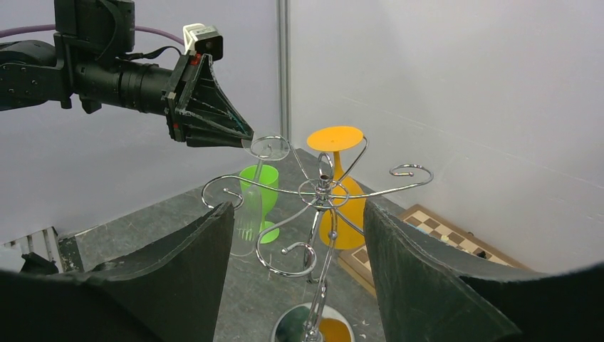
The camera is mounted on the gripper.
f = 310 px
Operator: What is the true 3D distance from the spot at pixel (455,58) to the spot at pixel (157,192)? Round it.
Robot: 84 centimetres
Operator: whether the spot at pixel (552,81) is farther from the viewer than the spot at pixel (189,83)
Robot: yes
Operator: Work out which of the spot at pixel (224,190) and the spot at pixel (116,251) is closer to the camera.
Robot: the spot at pixel (116,251)
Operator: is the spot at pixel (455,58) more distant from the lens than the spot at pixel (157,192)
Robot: no
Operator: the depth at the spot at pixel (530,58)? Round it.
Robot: 52 centimetres
